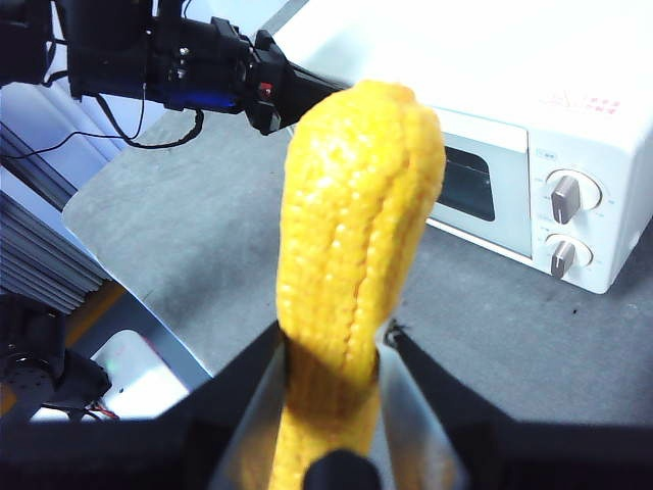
Input: What is the depth value of the oven at pixel [592, 143]?
Output: 28.1 cm
Input: Calculate the distance from the yellow corn at pixel [357, 204] to the oven at pixel [592, 143].
Output: 24.1 cm
Input: Give me the depth of pixel [583, 185].
Output: 31.0 cm
Input: Figure out the depth difference between pixel [462, 346] and the closer pixel [401, 375]
Output: 33.8 cm
Input: Checking: how far is the yellow corn at pixel [357, 204] from my camera right now?
Output: 10.1 cm
Input: Tell me how far into the scene pixel [318, 446] sits, measured from the camera.
Output: 12.2 cm
Input: Which is nearer in depth, pixel [17, 376] or pixel [357, 260]?
Output: Pixel [357, 260]
Input: Where along the depth axis is pixel [379, 349], counting from the camera?
Output: 11.6 cm
